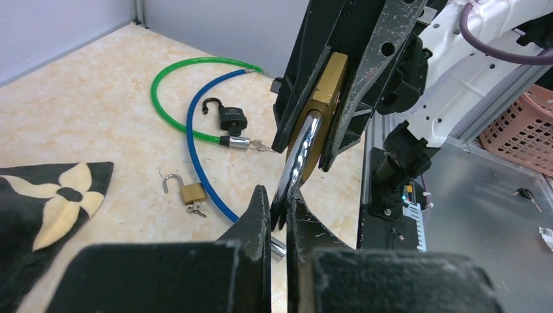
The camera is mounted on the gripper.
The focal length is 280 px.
1. How far into the scene is the black padlock near (231, 119), counting from the camera?
58.3cm
2. How far into the scene is the pink basket near (522, 124), counting from the camera?
73.2cm
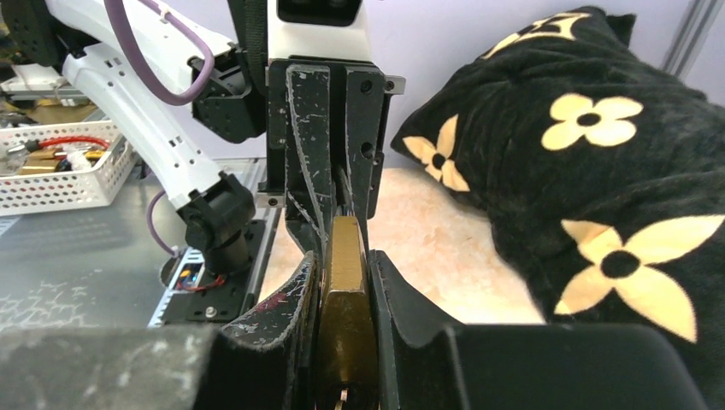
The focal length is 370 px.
3. How far into the scene is pixel (276, 134), counting from the camera?
20.8cm
4. How far into the scene is pixel (448, 85), counting from the camera?
61.7cm
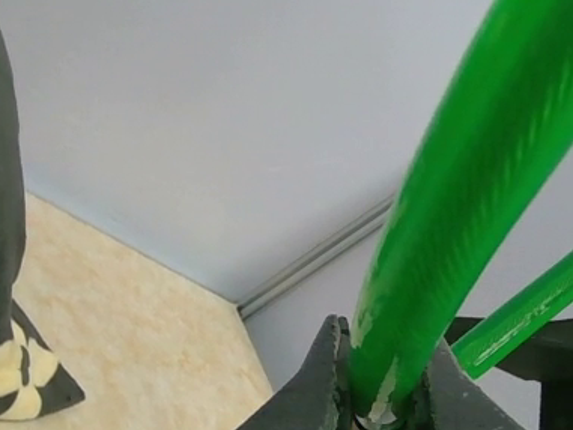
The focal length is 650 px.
5. How far into the scene is pixel (139, 417), counting from the camera?
65.7cm
6. How far into the scene is pixel (265, 36), counting from the camera?
76.5cm
